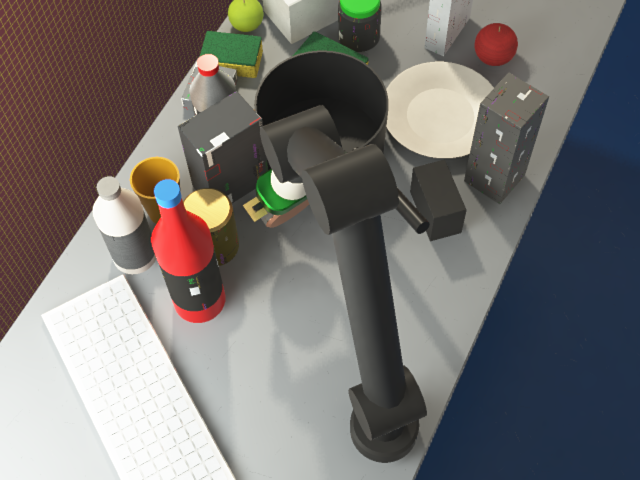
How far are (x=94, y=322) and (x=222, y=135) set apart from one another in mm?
323

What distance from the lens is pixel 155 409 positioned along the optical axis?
1302 millimetres

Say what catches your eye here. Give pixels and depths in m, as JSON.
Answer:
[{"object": "sponge", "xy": [235, 51], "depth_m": 1.576}]

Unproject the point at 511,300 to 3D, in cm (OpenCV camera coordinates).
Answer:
(43.5, 13.8, 218.1)

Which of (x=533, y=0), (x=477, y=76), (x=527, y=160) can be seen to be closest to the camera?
(x=527, y=160)

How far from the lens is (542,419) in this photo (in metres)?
2.044

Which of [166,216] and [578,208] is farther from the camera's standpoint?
[578,208]

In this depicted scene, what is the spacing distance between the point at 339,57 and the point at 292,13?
14.6 cm

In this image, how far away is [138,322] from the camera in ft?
4.489

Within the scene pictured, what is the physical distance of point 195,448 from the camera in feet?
4.192

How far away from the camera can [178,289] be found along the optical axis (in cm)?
128.9

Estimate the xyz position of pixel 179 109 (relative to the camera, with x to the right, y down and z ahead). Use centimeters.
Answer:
(-23.0, -21.3, 156.7)

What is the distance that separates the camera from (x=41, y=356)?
1.361 m

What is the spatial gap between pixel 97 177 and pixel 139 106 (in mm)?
193

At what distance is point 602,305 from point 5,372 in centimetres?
135.8

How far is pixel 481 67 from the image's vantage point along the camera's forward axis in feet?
5.239

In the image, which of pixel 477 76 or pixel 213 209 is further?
pixel 477 76

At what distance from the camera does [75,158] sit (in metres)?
2.010
